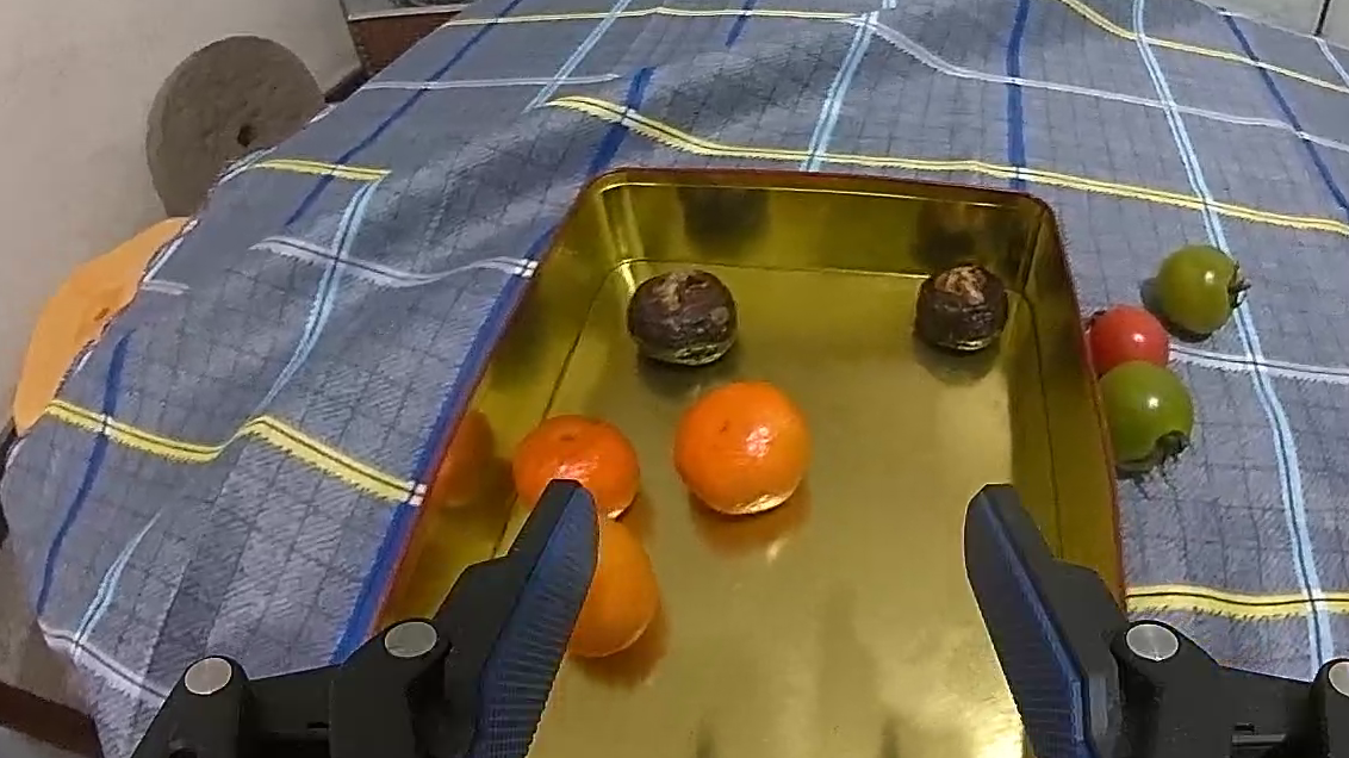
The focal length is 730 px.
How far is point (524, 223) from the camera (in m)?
0.327
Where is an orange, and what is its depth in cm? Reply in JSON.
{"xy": [745, 451], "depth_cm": 20.5}
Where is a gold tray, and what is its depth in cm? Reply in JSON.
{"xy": [810, 751], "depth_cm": 16.9}
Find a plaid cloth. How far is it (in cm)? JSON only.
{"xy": [222, 477], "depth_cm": 19.7}
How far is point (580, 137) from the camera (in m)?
0.341
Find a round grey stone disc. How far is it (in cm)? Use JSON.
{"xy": [235, 95], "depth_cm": 118.5}
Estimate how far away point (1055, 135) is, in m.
0.375
